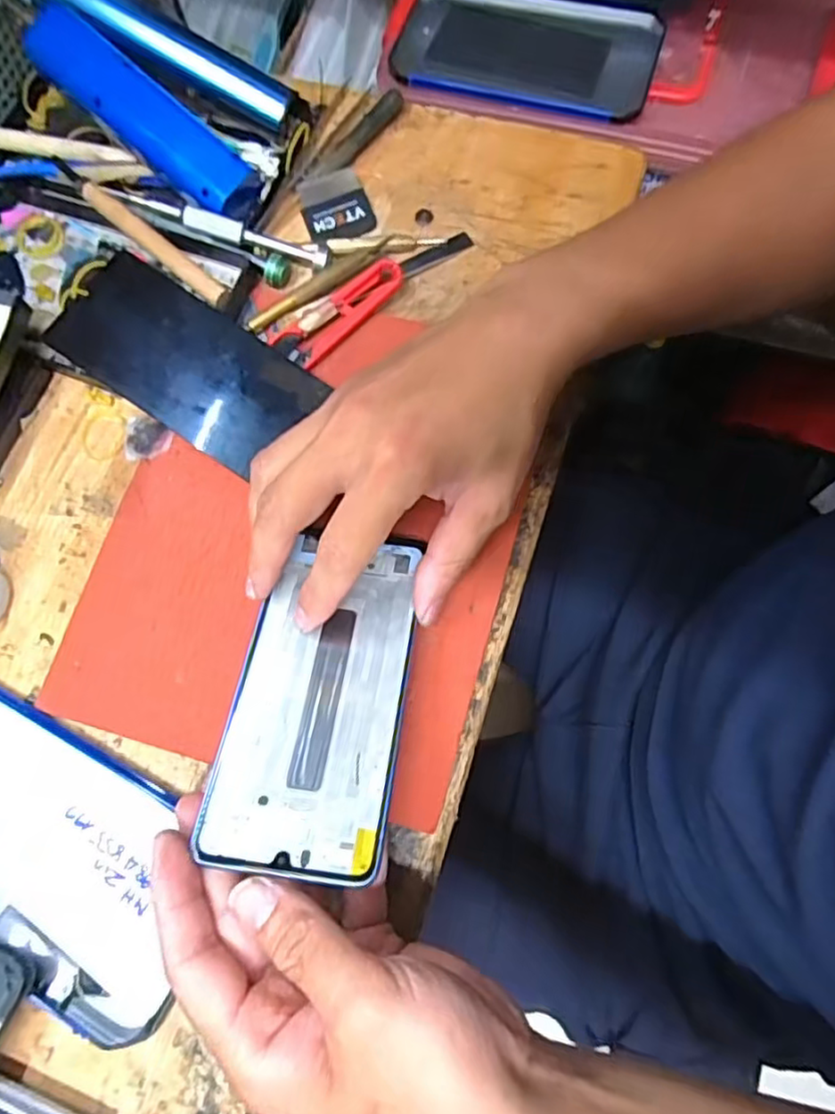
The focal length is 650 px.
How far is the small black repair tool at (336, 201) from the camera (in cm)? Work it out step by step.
Edge pixels: (301, 216), (369, 199)
Actual size across the view ~ 4.1 cm
Size in the image = sqrt((369 - 301)**2 + (216 - 199)**2) = 70 px
Depth = focal length * actual size / size in the image = 650 * 4.1 / 70 = 38.1 cm
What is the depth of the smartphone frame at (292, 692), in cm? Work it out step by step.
Edge pixels: (311, 535), (262, 875)
Actual size across the view ~ 15.0 cm
Size in the image = sqrt((311 - 262)**2 + (875 - 535)**2) = 344 px
Depth = focal length * actual size / size in the image = 650 * 15.0 / 344 = 28.3 cm
